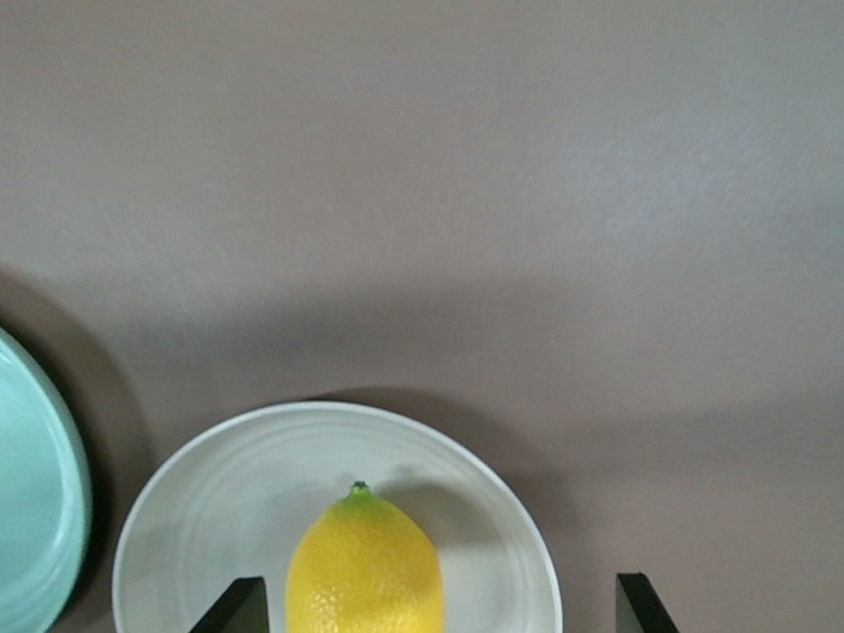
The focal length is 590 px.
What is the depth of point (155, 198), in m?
0.260
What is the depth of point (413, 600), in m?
0.224
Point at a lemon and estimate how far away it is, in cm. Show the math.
Position in the image: (364, 601)
Endpoints: (286, 601), (442, 601)
Span in pixels = 442 − 286 = 156 px
True span ≈ 6.0 cm
Distance from the camera = focal length × true span / span in pixels = 590 × 6.0 / 156 = 22.7 cm
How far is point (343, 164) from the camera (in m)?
0.253
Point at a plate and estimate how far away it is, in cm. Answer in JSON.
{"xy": [222, 514], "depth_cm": 27.3}
